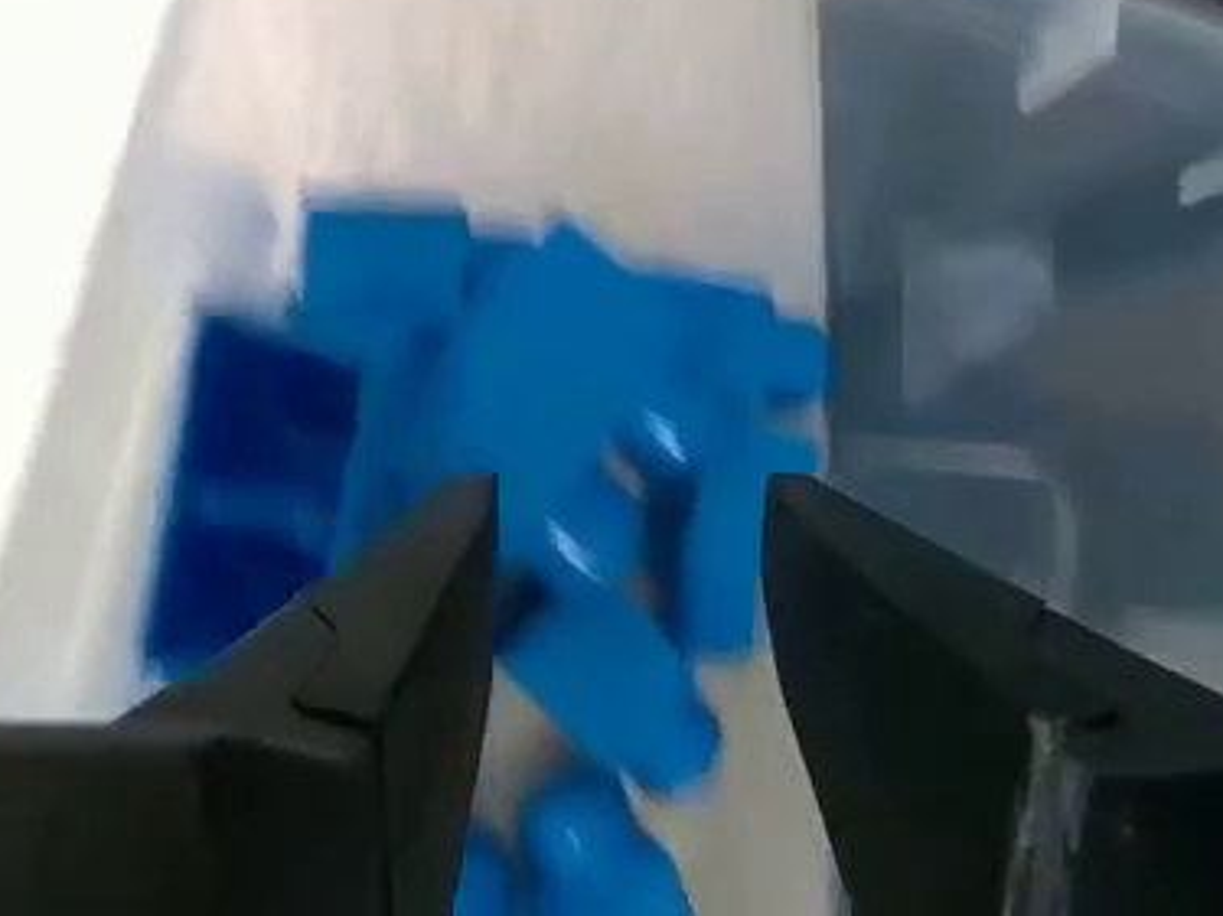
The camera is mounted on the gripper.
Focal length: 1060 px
1. Tell me if the blue block located at x=591, y=656 is wider than 70 mm.
no
2. What depth does the camera see the blue block located at x=591, y=656 at, in mm? A rough figure will do. Number only.
235
